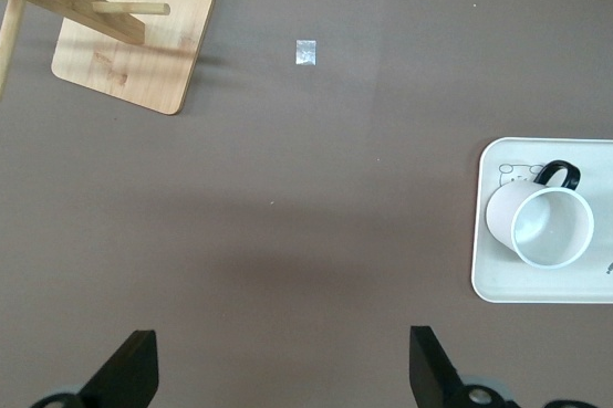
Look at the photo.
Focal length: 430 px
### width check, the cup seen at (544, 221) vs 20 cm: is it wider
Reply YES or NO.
NO

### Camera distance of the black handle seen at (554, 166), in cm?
52.2

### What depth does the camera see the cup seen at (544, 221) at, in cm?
55.9

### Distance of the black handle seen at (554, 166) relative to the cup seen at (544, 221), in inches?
3.2

